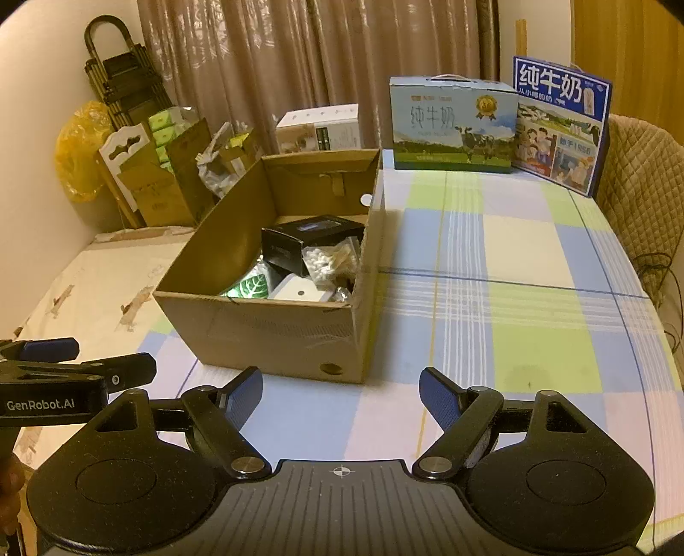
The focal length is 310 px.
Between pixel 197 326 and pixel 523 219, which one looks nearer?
pixel 197 326

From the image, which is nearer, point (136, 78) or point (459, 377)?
point (459, 377)

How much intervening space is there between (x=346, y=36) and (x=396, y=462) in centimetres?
167.4

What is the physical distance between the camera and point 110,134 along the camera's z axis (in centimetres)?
105.5

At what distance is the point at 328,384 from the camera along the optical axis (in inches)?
13.62

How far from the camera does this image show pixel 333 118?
608 mm

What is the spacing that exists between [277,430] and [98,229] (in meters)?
1.686

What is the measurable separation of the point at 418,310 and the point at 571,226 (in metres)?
0.376

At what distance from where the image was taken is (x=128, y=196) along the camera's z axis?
1.136 meters

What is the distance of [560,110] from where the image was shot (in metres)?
0.467

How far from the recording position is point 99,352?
777 millimetres

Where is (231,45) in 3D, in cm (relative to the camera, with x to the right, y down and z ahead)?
(-57.5, -131.5, 121.6)

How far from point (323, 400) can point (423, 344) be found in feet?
0.439

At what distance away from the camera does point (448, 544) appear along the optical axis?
0.119 ft

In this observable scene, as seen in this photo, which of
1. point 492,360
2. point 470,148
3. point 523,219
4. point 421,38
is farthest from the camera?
point 421,38

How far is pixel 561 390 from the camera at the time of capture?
289 mm

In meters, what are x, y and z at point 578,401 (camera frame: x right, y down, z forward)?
(0.270, 0.120, 0.274)

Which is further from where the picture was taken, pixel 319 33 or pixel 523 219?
pixel 319 33

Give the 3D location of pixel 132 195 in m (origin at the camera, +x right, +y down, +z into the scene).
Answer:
(-0.884, -0.426, 1.097)

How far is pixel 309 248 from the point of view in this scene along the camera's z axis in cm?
35.5

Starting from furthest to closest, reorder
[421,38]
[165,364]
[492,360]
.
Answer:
[421,38] → [165,364] → [492,360]

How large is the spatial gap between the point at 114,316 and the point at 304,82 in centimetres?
136.7

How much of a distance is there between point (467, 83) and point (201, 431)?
72.7 cm
